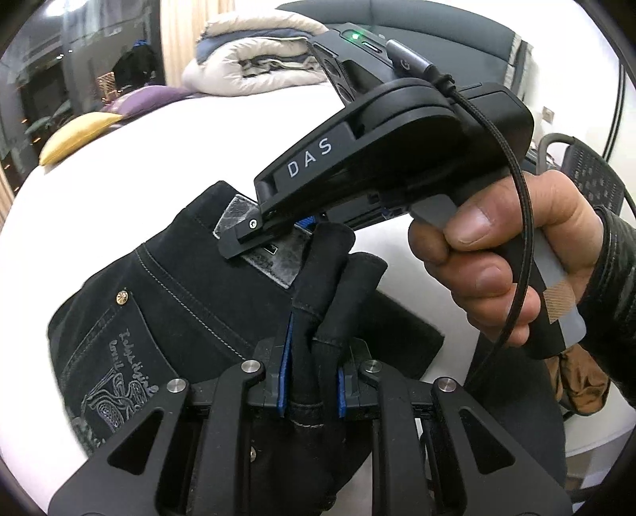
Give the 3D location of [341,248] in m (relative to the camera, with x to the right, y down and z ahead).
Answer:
(0.012, -0.004, 0.099)

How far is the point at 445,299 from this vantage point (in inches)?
7.74

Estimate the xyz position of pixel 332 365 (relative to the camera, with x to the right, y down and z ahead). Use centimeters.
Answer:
(0.7, 3.8, 8.0)

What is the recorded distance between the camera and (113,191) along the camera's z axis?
332 mm

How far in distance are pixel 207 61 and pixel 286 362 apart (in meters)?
1.24

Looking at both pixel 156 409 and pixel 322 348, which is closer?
pixel 156 409

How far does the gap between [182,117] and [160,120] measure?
11.3cm

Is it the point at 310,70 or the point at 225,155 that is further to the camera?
the point at 310,70

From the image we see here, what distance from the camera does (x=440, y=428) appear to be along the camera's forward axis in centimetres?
4.9

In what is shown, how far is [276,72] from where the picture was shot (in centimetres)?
91.8

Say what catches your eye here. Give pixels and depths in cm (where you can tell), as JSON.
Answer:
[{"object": "folded duvet", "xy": [254, 59], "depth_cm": 84.2}, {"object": "mesh chair", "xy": [592, 174]}, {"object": "yellow cushion", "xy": [80, 134]}, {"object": "white bed", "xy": [207, 151], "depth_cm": 41.9}]

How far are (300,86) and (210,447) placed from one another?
1324 mm

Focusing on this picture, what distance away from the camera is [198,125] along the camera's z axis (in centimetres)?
55.9

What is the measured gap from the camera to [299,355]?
0.09 metres

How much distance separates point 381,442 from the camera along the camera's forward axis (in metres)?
0.05

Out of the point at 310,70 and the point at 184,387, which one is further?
the point at 310,70

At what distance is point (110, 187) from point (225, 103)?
62.6 centimetres

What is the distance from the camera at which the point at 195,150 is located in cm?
42.6
